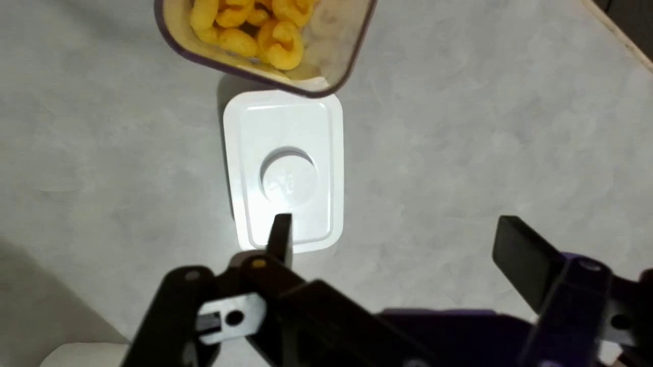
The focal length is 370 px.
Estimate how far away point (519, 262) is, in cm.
14.0
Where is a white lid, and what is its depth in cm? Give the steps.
Position in the image: (282, 125)
Endpoints: (228, 172), (343, 170)
Apparent size = √((343 − 228)² + (172 − 170)²) = 115 px
Physical size ≈ 11.4 cm
Distance = focal length × physical size / apparent size = 370 × 11.4 / 115 = 36.7 cm
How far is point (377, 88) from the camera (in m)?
0.373
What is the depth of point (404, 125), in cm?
39.4
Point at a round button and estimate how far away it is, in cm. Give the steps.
Position in the image: (289, 172)
Endpoints: (260, 179), (317, 179)
Apparent size = 317 − 260 = 57 px
Physical size ≈ 5.4 cm
Distance = focal length × physical size / apparent size = 370 × 5.4 / 57 = 35.1 cm
